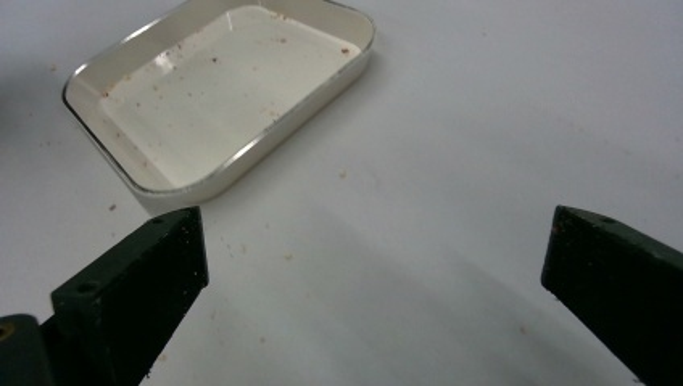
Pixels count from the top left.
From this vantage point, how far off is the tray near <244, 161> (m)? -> 0.155
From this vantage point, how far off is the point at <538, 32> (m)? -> 0.189
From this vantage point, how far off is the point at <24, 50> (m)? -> 0.287
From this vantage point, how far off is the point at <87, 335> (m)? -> 0.056
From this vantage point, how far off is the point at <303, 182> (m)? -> 0.160
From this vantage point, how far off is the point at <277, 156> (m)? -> 0.172
